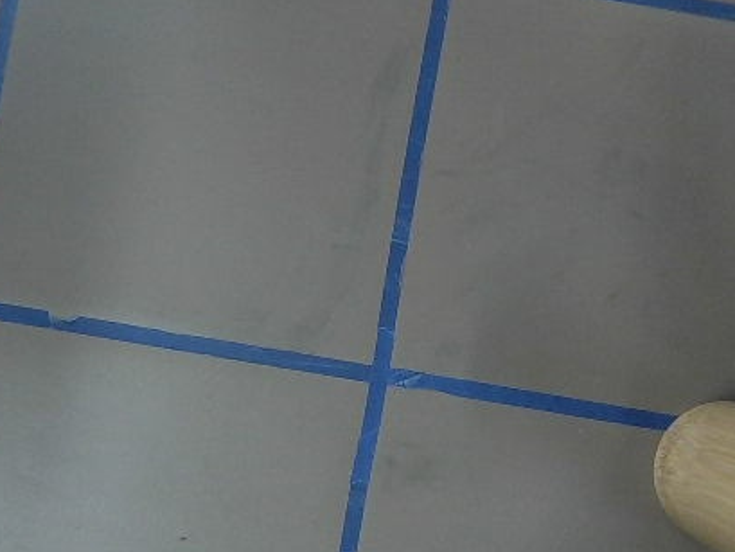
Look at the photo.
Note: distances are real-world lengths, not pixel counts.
(1) Tell me the distance between point (385, 6) and point (561, 524).
Solution: The segment joining point (385, 6) and point (561, 524) has a length of 31.0 cm.
(2) What's the depth of point (117, 175) in this frame?
Solution: Point (117, 175) sits 47.0 cm from the camera.
(3) Work out how far point (667, 49) is from the camera's viewpoint.
Solution: From the viewpoint of this photo, point (667, 49) is 49.2 cm away.
(4) How far apart, point to point, are point (505, 261) and point (516, 450)?
Solution: From point (505, 261) to point (516, 450) it is 10.7 cm.
